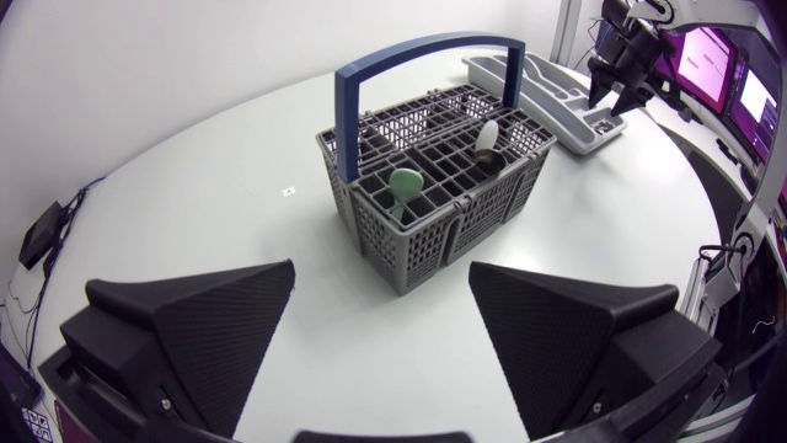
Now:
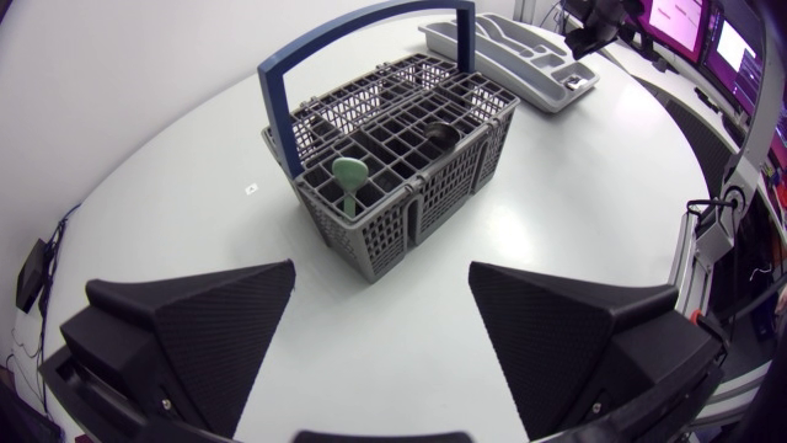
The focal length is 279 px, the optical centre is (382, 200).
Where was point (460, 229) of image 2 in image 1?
[488, 255]
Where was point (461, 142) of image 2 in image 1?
[505, 170]
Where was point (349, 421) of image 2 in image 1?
[360, 427]
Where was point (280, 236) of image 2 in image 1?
[314, 241]
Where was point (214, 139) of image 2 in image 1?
[254, 138]
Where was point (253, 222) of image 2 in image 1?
[288, 222]
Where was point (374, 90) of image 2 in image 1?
[425, 113]
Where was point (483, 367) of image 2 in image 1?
[497, 386]
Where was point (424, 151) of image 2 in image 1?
[472, 175]
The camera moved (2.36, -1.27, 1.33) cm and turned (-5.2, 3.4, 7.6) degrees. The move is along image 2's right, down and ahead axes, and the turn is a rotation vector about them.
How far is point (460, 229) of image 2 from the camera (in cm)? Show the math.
In image 1: (488, 255)
Lens distortion: too large to triangulate
Estimated depth ≈ 30.1 cm
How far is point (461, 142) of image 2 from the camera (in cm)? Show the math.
In image 1: (505, 170)
Lens distortion: too large to triangulate
Estimated depth ≈ 21.3 cm
